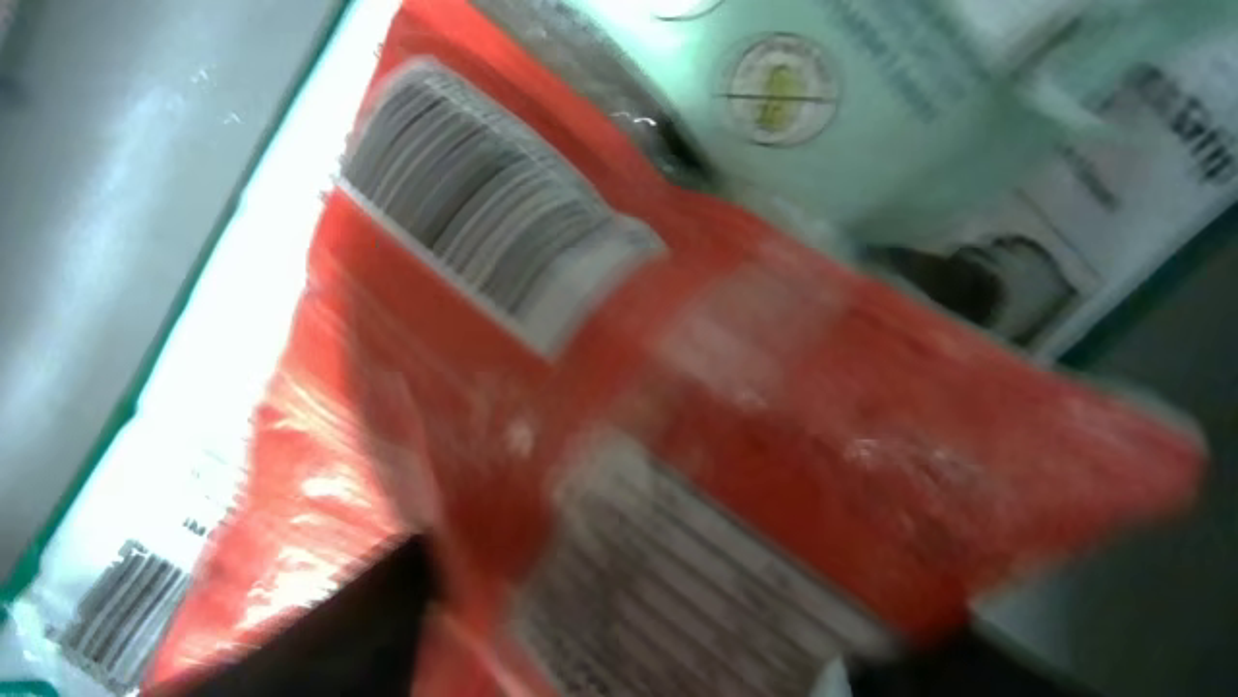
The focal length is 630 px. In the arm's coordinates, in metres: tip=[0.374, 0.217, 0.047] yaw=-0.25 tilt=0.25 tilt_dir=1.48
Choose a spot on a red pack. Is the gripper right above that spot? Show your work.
Red pack: at (724, 463)
Going straight down, the gripper lands at: (617, 571)
Gap right in the image ≈ 0.013 m
Gap up in the image ≈ 0.025 m
Image right, in the arm's axes = (cos(yaw), sin(yaw)) = (cos(-0.25), sin(-0.25)) = (0.969, -0.247)
Image up, in the arm's axes = (-sin(yaw), cos(yaw)) = (0.247, 0.969)
Move = gap right · image right + gap up · image up = 0.013 · (0.969, -0.247) + 0.025 · (0.247, 0.969) = (0.019, 0.021) m
Goal = tip + move = (0.374, 0.217) + (0.019, 0.021) = (0.393, 0.238) m
Length of the move = √(0.019² + 0.021²) = 0.028 m
Lined up (within 0.02 m)? 0.028 ≥ 0.02, so no
